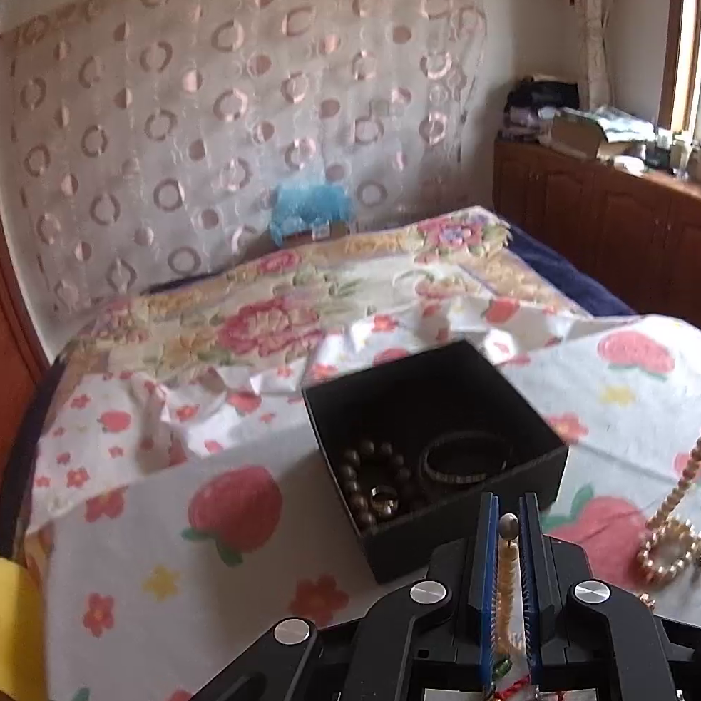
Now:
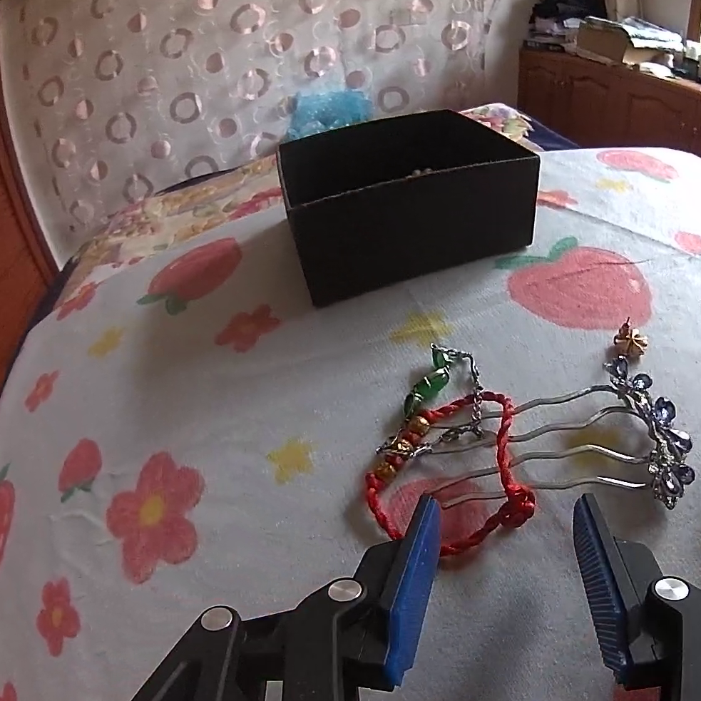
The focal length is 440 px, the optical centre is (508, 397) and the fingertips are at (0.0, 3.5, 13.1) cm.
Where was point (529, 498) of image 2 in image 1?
out of view
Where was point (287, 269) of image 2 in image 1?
[336, 527]
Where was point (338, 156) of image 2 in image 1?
[365, 400]
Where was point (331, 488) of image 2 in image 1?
out of view
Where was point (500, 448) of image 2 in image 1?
out of view
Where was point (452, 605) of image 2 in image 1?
out of view
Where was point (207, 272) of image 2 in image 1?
[249, 515]
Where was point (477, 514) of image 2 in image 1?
out of view
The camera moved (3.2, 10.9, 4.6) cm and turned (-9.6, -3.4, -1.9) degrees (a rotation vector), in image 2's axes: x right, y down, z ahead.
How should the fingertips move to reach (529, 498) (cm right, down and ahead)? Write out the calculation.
In image 1: out of view, so can't triangulate
Depth ≈ 13.1 cm
Right of the camera = (x − centre x) × depth / focal length = (529 − 508) × 13.1 / 440 = 0.6 cm
Down from the camera = (y − centre y) × depth / focal length = (498 − 397) × 13.1 / 440 = 3.0 cm
Offset = (right, down, depth) − fingertips = (0.6, 3.0, 13.1) − (0.0, 3.5, 13.1) = (0.6, -0.5, 0.0) cm
Is that point where the fingertips would close? yes
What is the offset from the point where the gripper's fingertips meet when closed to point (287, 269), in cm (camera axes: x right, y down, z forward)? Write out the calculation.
In image 1: (336, 527)
Lens distortion: too large to triangulate
Depth ≈ 22.3 cm
Right of the camera ≈ -12.8 cm
Down from the camera ≈ -7.3 cm
Offset = (right, down, depth) − fingertips = (-12.8, -7.3, 22.3) − (0.0, 3.5, 13.1) = (-12.8, -10.8, 9.2) cm
Is that point where the fingertips would close? no
